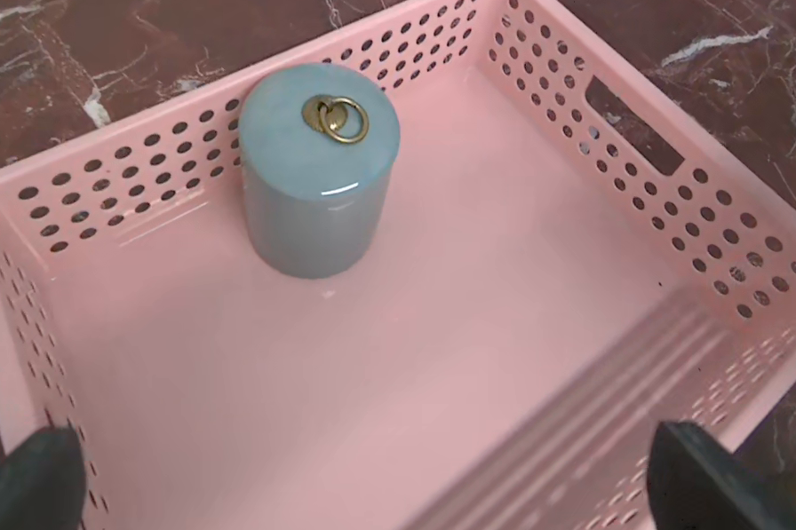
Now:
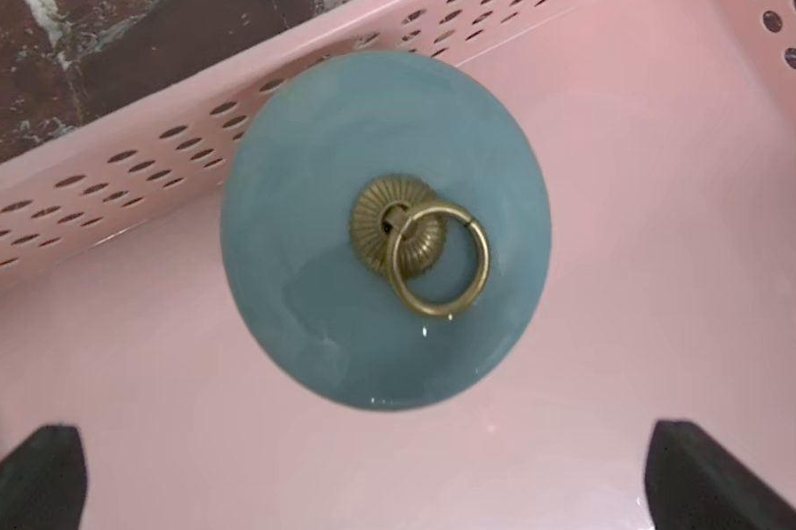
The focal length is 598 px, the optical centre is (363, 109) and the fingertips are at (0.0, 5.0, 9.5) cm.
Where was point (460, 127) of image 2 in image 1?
[349, 77]
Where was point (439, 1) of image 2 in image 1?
[336, 56]
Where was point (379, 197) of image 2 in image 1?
[314, 98]
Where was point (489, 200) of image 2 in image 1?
[365, 103]
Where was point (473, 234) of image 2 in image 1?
[360, 113]
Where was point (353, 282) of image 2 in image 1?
[305, 132]
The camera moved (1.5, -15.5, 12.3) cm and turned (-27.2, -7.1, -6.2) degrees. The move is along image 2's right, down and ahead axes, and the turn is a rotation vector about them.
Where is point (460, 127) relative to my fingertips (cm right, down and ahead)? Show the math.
Same point in image 1: (349, 77)
Lens distortion: small
With the camera's turn undone = (349, 77) rotated by (27.2, 7.1, 6.2) degrees = (450, -238)
Parallax in y = -238 − 127 = -365 px
Pixels from centre = -238 − 109 = -347 px
Depth = (focal length × move down − pixels from centre × move ahead) ÷ parallax = (598 × (-15.5) − (-347) × 12.3) ÷ (-365) = (-9269 − (-4268.1)) ÷ (-365) = -5000.9 ÷ (-365) = 13.7 cm
Right of the camera = (x − centre x) × depth ÷ focal length = (460 − 363) × 13.7 ÷ 598 = 2.2 cm
Down from the camera = (y − centre y) × depth ÷ focal length = (127 − 109) × 13.7 ÷ 598 = 0.4 cm
Offset = (right, down, depth) − fingertips = (2.2, 0.4, 13.7) − (0.0, 5.0, 9.5) = (2.2, -4.6, 4.2) cm
Is that point where the fingertips would close? no
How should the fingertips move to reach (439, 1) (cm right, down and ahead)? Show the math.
Same point in image 1: (336, 56)
Lens distortion: small
With the camera's turn undone = (336, 56) rotated by (27.2, 7.1, 6.2) degrees = (438, -268)
Parallax in y = -268 − 1 = -269 px
Pixels from centre = -268 − 109 = -377 px
Depth = (focal length × move down − pixels from centre × move ahead) ÷ parallax = (598 × (-15.5) − (-377) × 12.3) ÷ (-269) = (-9269 − (-4637.1)) ÷ (-269) = -4631.9 ÷ (-269) = 17.2 cm
Right of the camera ≈ 2.2 cm
Down from the camera ≈ -2.9 cm
Offset = (right, down, depth) − fingertips = (2.2, -2.9, 17.2) − (0.0, 5.0, 9.5) = (2.2, -7.9, 7.7) cm
Is that point where the fingertips would close? no
